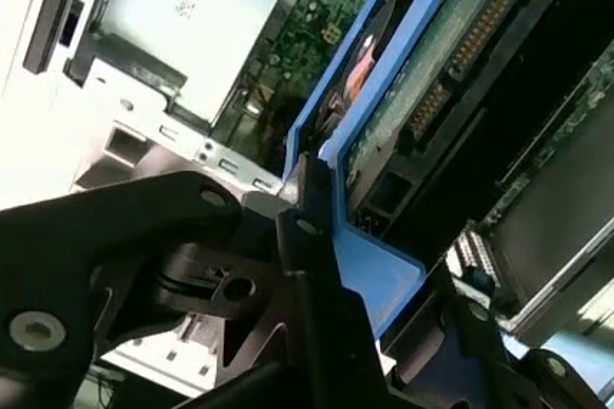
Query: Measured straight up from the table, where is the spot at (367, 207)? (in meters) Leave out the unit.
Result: 0.353
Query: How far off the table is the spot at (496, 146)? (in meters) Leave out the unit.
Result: 0.354
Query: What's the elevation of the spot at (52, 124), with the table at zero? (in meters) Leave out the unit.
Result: 0.000
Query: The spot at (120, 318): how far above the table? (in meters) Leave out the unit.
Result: 0.398
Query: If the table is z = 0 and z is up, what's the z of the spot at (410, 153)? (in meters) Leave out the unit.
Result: 0.352
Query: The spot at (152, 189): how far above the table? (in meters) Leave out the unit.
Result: 0.383
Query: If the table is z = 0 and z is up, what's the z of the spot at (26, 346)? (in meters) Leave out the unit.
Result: 0.426
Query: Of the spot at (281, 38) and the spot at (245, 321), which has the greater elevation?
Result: spot at (245, 321)
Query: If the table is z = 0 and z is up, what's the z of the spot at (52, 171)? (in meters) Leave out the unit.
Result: 0.000
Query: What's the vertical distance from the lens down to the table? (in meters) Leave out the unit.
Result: 0.475
